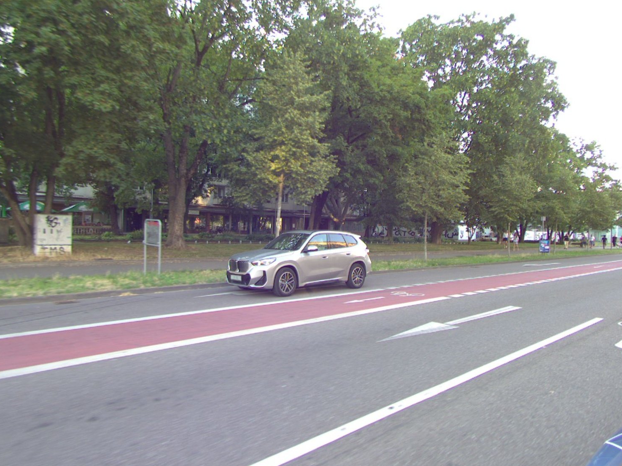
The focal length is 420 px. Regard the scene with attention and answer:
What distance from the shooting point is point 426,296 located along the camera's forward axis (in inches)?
401

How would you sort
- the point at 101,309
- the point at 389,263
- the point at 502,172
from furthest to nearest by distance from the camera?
the point at 502,172 > the point at 389,263 > the point at 101,309

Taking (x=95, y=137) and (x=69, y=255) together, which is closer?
(x=95, y=137)

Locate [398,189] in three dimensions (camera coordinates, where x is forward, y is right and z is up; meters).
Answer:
(25.12, 5.12, 2.46)

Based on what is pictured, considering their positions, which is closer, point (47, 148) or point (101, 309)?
point (101, 309)

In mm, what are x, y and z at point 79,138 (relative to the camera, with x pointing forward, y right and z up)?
(12449, -7120, 2792)

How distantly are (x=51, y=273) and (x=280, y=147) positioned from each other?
8203 mm

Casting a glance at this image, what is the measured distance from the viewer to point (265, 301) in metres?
9.13

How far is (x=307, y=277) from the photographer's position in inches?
419

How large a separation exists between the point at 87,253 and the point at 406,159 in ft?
59.9

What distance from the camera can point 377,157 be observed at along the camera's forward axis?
2105 cm

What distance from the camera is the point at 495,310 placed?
8.58 meters

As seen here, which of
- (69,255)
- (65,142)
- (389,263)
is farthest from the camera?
(389,263)

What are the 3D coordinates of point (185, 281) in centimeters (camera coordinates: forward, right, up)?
(1138, -348, -130)

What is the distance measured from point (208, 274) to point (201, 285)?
1.16 meters

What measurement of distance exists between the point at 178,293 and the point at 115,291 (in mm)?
1492

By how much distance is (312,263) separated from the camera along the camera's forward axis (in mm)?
10740

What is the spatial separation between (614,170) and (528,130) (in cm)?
2974

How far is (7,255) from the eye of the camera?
13.9m

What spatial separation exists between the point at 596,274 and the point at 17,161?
2168 centimetres

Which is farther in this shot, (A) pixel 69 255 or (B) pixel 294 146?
(A) pixel 69 255

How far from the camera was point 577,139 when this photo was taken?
59254mm

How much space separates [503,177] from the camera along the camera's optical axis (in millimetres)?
32531
